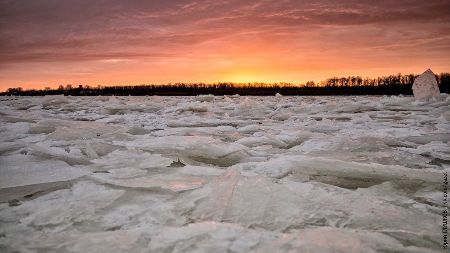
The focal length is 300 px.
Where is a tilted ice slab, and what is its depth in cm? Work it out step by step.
Pixel: (304, 207)
Endpoints: (189, 194), (438, 223)
Size in pixels = sqrt((438 - 189)**2 + (223 - 194)**2) = 251 px
Actual size ~ 127.6 cm
Depth = focal length * actual size / size in pixels = 300 * 127.6 / 251 = 152.5 cm
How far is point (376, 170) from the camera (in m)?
1.902
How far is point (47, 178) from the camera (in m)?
1.749
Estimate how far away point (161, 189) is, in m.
1.717
